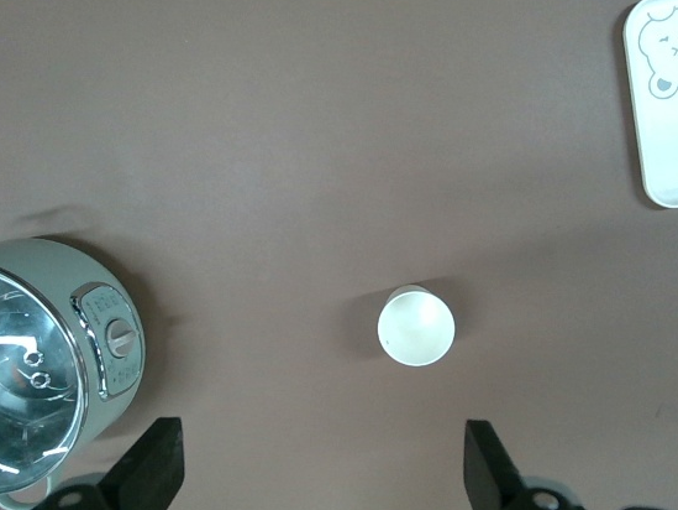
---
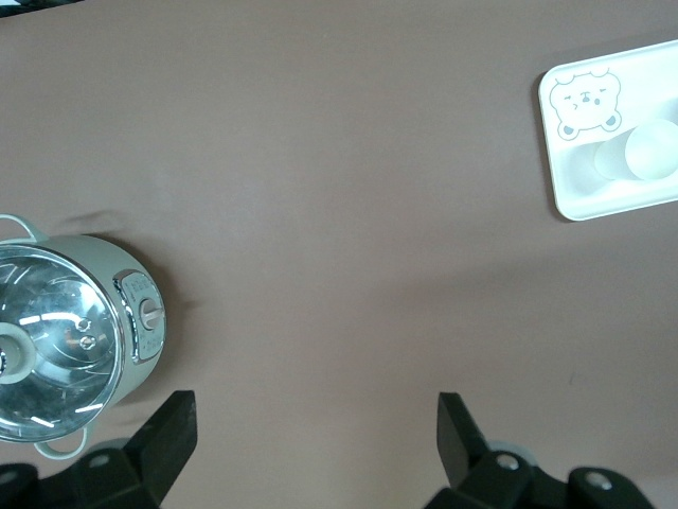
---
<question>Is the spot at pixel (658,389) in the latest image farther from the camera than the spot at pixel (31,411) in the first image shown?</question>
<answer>Yep</answer>
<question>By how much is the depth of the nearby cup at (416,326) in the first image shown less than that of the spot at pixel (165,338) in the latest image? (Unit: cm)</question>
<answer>13.6</answer>
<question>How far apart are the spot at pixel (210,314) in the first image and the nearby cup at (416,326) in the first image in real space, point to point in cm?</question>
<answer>25.2</answer>
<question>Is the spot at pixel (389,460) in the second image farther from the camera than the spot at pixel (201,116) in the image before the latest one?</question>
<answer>Yep</answer>
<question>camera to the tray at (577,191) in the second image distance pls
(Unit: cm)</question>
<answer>59.7</answer>
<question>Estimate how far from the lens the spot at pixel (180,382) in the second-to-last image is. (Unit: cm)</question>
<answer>59.7</answer>
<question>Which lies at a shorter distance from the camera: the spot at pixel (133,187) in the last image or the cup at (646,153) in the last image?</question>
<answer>cup at (646,153) in the last image</answer>
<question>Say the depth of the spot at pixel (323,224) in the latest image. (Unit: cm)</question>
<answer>60.4</answer>
